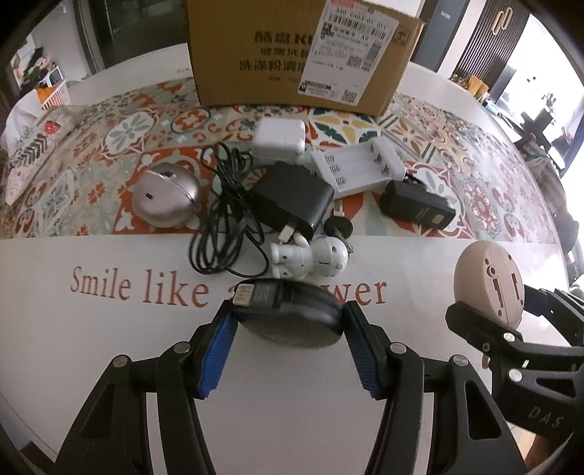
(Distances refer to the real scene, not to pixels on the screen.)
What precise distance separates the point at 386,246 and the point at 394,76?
0.20 m

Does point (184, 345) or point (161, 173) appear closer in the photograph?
point (184, 345)

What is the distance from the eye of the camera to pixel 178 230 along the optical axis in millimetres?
162

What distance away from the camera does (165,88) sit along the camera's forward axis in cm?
24.9

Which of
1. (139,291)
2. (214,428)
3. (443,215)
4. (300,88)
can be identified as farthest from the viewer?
(300,88)

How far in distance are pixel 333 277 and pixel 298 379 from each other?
0.252ft

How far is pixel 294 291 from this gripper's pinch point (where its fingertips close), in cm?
3.3

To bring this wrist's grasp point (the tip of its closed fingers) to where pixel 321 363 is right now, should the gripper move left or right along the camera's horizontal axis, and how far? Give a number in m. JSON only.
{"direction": "right", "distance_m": 0.021}

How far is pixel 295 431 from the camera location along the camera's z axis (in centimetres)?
11.6

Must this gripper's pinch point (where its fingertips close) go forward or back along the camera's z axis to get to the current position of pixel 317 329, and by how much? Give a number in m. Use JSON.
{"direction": "back", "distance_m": 0.031}

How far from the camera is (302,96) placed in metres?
0.22

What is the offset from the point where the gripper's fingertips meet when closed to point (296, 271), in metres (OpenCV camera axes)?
(0.004, -0.020, 0.011)

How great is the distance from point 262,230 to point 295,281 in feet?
0.24

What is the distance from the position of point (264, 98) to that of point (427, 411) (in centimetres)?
35.5

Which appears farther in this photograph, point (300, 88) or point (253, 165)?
point (300, 88)

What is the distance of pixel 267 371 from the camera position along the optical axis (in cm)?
13.2

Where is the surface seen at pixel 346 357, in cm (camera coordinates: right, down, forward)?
(3.9, 7.5, 13.9)

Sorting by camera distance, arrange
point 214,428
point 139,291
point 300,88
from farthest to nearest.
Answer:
1. point 300,88
2. point 139,291
3. point 214,428

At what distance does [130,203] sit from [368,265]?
0.703ft

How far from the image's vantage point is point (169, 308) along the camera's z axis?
14.0 cm

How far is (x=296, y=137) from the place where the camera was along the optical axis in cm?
17.1

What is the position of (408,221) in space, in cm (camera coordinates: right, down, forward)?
(10.9, -2.4, 18.3)

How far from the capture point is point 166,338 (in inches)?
5.18

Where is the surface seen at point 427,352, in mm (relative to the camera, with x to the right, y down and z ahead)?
(111, 84, 142)

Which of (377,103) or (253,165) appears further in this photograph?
(377,103)

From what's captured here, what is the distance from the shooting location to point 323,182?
158mm

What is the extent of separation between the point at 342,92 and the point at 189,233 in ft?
0.73
